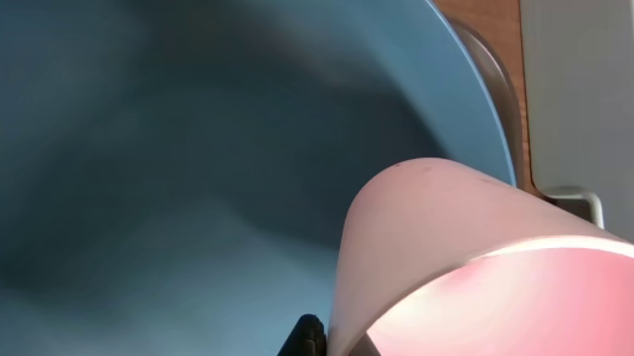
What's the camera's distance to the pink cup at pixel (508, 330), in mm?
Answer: 116mm.
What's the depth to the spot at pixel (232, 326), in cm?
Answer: 14.8cm.
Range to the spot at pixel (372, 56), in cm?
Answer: 16.3cm.
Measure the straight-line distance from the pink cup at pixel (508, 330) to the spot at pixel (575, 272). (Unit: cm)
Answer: 2.6cm.
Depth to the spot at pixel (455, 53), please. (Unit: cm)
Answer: 14.8cm.
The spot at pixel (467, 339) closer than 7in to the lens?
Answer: Yes.
